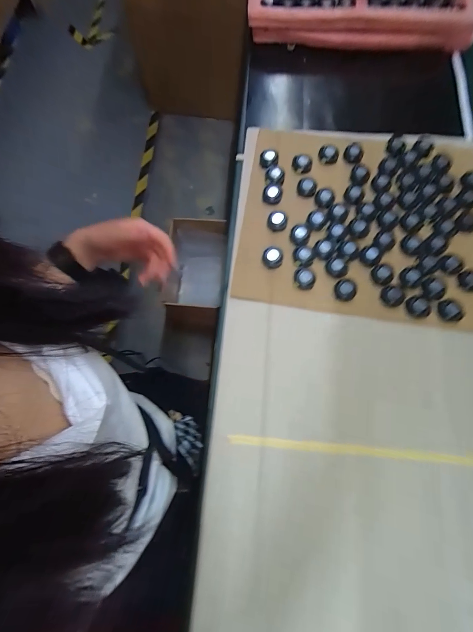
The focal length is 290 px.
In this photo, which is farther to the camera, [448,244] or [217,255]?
[217,255]

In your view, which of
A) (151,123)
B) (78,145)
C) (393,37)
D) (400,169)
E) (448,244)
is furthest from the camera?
(78,145)

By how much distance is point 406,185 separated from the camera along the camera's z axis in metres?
0.435

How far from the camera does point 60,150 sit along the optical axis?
204.7 centimetres

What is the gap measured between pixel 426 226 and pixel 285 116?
29.0 centimetres

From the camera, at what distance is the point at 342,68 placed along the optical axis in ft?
1.742

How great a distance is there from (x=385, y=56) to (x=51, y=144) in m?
2.268

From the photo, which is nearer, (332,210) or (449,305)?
(449,305)

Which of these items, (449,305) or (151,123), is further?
(151,123)

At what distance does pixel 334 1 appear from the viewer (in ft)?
1.622

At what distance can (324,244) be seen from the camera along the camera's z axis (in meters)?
0.408

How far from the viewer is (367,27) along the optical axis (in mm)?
498

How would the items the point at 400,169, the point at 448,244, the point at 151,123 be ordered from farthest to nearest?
the point at 151,123 → the point at 400,169 → the point at 448,244

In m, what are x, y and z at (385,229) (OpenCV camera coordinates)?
(0.212, -0.123, 0.417)

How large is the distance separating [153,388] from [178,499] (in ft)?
0.557

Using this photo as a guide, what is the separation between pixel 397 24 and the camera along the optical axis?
1.620ft

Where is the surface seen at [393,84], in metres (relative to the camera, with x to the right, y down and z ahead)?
(0.264, -0.389, 0.493)

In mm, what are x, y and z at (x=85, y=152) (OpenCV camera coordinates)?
(-1078, -1165, 2089)

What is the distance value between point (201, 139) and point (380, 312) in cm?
131.9

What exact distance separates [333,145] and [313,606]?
2.028 ft

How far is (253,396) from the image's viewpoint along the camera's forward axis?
1.418 feet

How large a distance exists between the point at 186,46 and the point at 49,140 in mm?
1170

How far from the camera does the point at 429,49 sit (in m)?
0.512
